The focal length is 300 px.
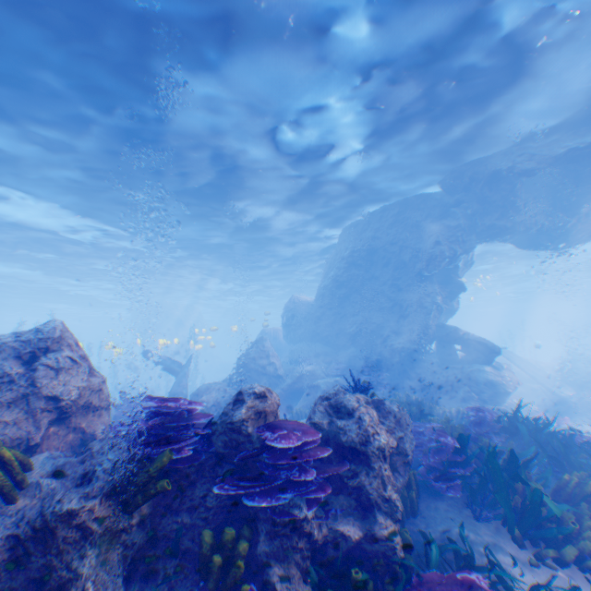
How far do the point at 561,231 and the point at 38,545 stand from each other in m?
21.8

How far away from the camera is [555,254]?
28.5m

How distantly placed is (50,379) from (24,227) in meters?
21.3

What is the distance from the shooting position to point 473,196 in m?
15.0

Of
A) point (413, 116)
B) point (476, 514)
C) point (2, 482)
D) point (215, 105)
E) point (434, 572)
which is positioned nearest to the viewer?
point (2, 482)

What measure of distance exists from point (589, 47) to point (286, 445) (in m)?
13.8

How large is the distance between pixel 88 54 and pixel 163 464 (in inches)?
443

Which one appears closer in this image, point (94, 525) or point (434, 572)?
point (94, 525)

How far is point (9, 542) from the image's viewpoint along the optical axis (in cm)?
298

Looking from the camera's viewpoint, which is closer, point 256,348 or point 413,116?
point 413,116

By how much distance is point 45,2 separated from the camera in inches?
288

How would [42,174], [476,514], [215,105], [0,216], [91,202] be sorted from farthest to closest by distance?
[0,216] > [91,202] > [42,174] > [215,105] > [476,514]

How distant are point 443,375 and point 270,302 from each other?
3747 cm

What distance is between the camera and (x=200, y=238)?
22391 millimetres

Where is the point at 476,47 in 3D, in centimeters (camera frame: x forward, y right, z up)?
(870, 534, 730)

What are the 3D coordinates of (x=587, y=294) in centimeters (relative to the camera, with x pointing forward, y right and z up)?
(5112, 5057, 24)

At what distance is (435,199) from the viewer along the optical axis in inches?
652

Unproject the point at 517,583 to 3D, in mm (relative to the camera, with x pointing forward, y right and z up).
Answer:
(4082, 3068, -3974)

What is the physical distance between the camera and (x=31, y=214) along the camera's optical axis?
59.1 feet

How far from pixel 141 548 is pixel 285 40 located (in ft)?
37.5

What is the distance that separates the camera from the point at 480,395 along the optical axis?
14.5m

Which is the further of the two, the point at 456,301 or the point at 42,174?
the point at 456,301

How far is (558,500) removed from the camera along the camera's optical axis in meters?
5.70
